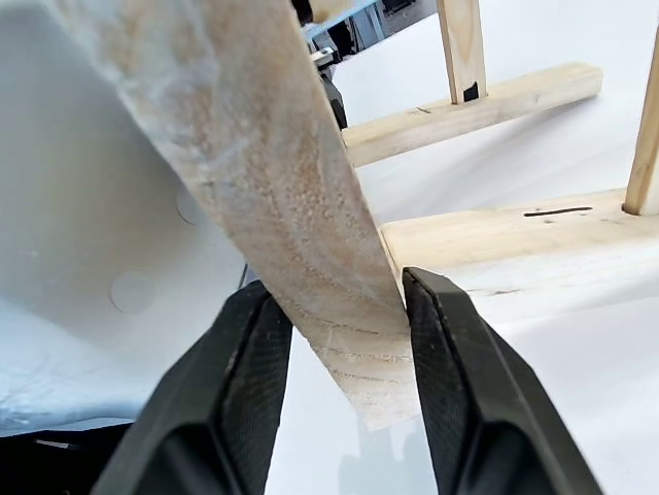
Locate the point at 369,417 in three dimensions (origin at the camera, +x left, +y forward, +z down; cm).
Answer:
(-1.1, 12.4, 6.1)

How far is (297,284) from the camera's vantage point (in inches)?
2.99

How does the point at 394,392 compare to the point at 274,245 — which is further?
the point at 394,392

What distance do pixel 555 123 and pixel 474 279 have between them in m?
0.208

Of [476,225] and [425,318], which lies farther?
[476,225]

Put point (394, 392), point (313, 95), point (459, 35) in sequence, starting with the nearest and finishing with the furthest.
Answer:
point (313, 95) → point (394, 392) → point (459, 35)

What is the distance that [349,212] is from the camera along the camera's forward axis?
6.8cm

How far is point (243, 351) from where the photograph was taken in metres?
0.062

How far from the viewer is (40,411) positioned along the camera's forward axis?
140 mm

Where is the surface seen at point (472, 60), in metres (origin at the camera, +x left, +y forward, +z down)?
(-0.094, 0.229, -0.147)

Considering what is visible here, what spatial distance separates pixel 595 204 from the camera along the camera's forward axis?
144mm

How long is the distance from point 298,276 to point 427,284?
33 mm

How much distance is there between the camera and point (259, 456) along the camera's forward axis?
6.7cm

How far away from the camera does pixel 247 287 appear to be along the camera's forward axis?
8.4cm

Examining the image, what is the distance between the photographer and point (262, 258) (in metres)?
0.070

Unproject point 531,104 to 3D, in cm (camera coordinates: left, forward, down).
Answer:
(-14.4, 23.9, -12.0)

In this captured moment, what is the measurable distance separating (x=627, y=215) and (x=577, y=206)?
0.020m

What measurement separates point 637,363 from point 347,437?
0.133 meters

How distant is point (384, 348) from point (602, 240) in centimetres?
10.7

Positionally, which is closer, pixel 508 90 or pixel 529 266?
pixel 529 266

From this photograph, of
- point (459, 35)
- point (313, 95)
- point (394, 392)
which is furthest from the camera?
point (459, 35)

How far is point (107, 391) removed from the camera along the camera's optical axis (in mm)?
154
